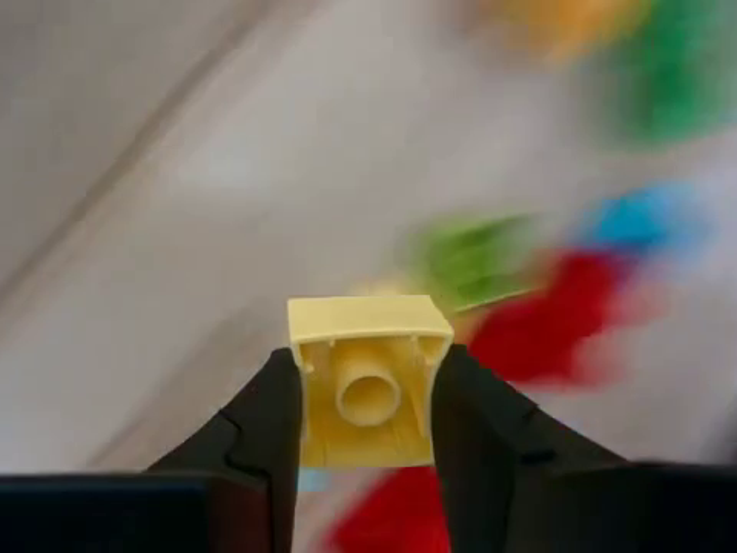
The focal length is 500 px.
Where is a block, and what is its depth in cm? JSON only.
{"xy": [370, 340], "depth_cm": 10.0}
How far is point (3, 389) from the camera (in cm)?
15.1
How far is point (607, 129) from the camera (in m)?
0.209
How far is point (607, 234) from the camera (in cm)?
21.3
